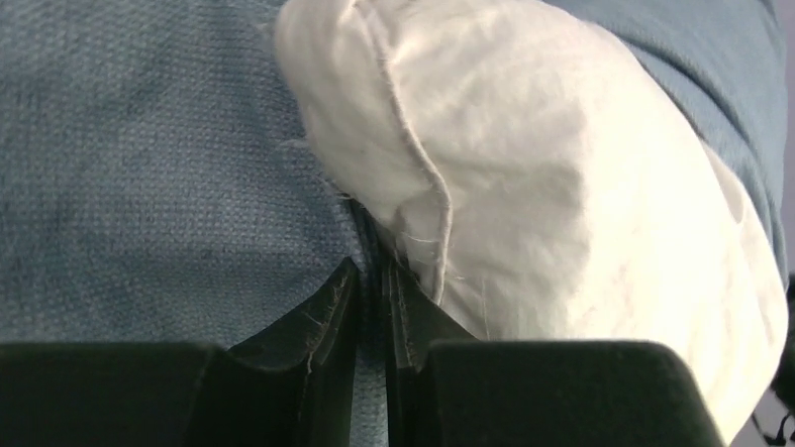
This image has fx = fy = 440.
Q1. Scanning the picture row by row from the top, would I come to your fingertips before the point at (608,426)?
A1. Yes.

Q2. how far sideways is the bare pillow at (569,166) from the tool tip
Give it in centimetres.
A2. I need to move sideways to line up with the bare pillow at (569,166), and the move is 4.8 cm right.

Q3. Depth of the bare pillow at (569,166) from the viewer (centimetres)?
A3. The bare pillow at (569,166) appears at a camera distance of 10.4 cm.

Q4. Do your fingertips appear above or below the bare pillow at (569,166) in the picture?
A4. In the picture, the fingertips are below the bare pillow at (569,166).

